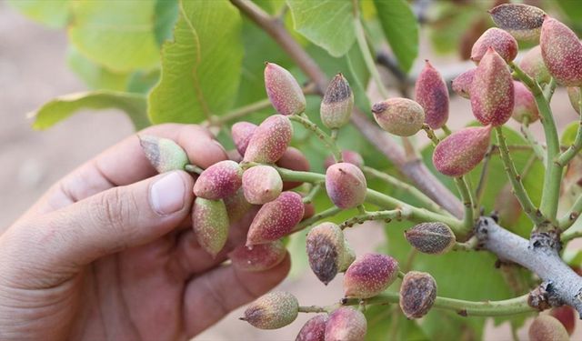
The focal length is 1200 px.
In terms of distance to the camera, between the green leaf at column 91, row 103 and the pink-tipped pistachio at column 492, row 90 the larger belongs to the green leaf.
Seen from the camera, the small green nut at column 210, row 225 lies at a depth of 17 in.
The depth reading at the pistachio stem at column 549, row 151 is 16 in.
